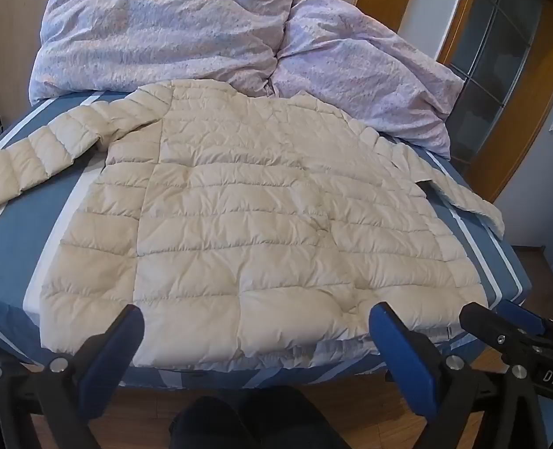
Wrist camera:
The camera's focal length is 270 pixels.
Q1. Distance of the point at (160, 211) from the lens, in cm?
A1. The camera is 26.5 cm from the point at (160, 211).

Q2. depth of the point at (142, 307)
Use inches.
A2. It's about 7.7 in away.

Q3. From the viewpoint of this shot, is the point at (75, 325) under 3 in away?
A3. no

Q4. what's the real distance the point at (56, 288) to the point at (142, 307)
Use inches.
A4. Roughly 3.4 in.

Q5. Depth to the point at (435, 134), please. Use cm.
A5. That's 69.7 cm.

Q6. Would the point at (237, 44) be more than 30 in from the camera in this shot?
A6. no

